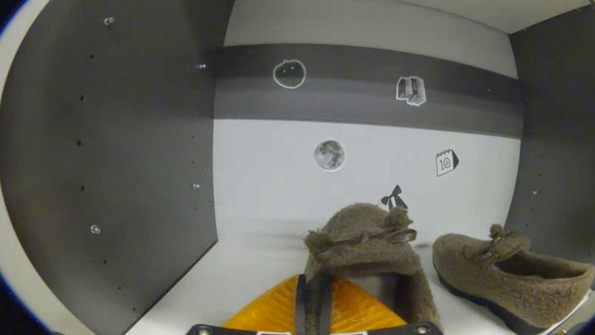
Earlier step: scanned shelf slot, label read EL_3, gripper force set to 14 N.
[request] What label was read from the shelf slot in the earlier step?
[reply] EL_3
[request] Is the white shelf at (x=190, y=300) less than 4 inches out from the lens? Yes or no?
[reply] no
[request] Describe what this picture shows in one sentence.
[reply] A gripper with orange fingers is at a fuzzy brown shoe inside a cabinet compartment, with a matching shoe to the right and small stickers on the back wall.
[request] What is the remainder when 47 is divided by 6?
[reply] The remainder is 5
[request] camera to the surface at (x=474, y=79) distance pls
A rough figure will do. Answer in a sentence.
[reply] Seen from the camera, the surface at (x=474, y=79) lies at a depth of 11 inches.
[request] In terms of distance to the camera, which is greater: the shoe cabinet at (x=117, y=132) or the surface at (x=473, y=210)? Answer in a sentence.
[reply] Seen from the camera, of the shoe cabinet at (x=117, y=132) and the surface at (x=473, y=210) the further one is the surface at (x=473, y=210).
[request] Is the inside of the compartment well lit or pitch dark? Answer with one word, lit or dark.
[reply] Lit
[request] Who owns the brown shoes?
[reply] The photo can't show who owns them.
